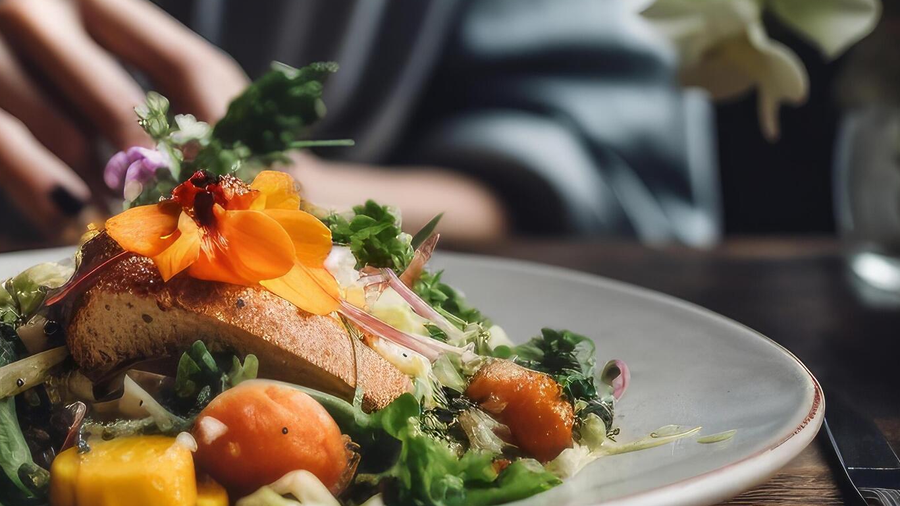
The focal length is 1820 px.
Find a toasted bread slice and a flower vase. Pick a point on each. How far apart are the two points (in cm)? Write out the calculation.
Toasted bread slice: at (220, 322), depth ≈ 44.1 cm
Flower vase: at (887, 191), depth ≈ 62.7 cm
Offset across the image ≈ 23.2 cm
Depth offset = 62.7 − 44.1 = 18.6 cm
Distance = √(offset across the image² + depth offset²) = √(23.2² + 18.6²) = 29.7 cm
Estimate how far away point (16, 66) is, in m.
0.70
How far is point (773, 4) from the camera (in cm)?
60.0
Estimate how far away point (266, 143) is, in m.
0.55
